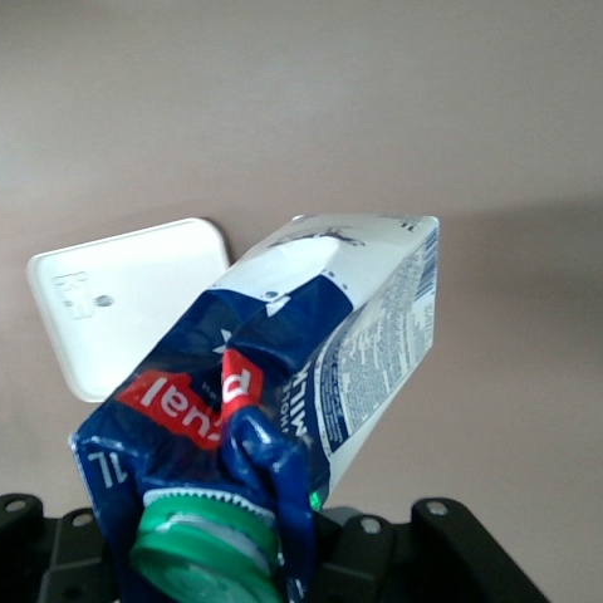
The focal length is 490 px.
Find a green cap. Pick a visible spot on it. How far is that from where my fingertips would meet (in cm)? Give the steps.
Where the fingertips would meet: pixel (233, 480), depth ≈ 16.4 cm
Green cap: pixel (202, 549), depth ≈ 8.6 cm
Forward = object depth − fingertip depth = 8.6 − 16.4 = -7.8 cm
Right of the fingertips ≈ 0.0 cm
Down from the fingertips ≈ -1.6 cm
Total distance = √(forward² + right² + down²) = √((-7.8)² + 0.0² + (-1.6)²) = 8.0 cm
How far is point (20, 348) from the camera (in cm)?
73.9
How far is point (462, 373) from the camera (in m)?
0.481
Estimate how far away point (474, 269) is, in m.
0.445
